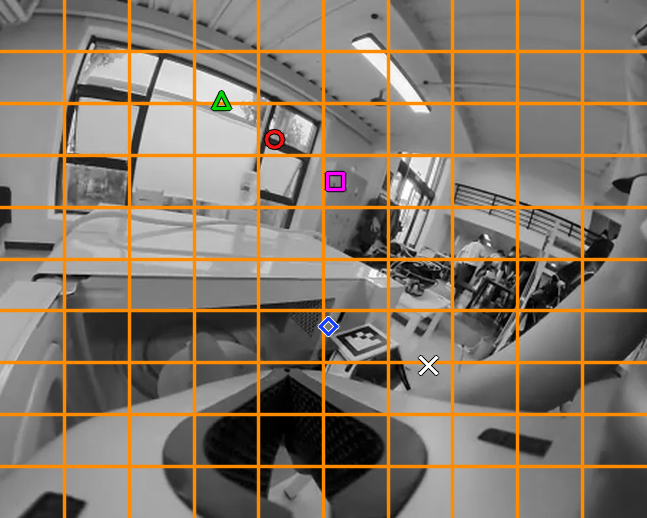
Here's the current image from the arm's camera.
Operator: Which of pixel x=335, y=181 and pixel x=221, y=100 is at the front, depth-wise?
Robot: The closer one is pixel x=221, y=100.
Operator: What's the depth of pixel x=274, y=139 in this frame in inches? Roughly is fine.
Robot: Around 123 inches.
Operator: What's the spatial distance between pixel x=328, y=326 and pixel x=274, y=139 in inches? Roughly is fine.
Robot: About 140 inches, straight-line.
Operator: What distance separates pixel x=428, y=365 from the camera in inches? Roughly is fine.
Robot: The depth is 85 inches.
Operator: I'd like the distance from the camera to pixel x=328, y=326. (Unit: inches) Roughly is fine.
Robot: Approximately 12 inches.
